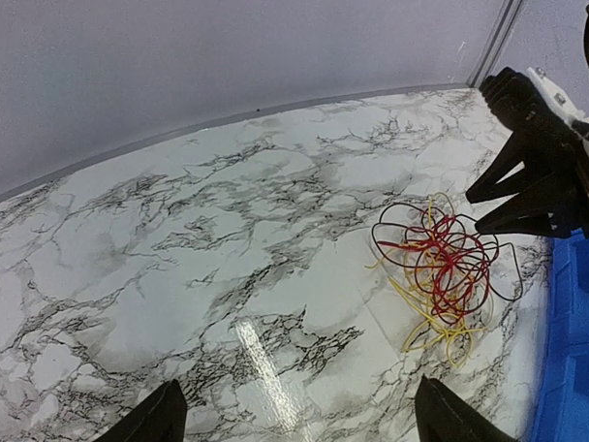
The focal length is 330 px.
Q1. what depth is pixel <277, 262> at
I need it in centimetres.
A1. 31.8 cm.

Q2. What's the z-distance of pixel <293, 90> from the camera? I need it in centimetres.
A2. 48.2 cm.

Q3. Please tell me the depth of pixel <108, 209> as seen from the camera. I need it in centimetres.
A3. 33.2 cm.

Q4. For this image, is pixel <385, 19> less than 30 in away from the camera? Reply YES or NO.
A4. YES.

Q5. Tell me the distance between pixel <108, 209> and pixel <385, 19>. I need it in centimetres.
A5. 48.0 cm.

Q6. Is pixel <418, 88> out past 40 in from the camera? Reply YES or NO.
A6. NO.

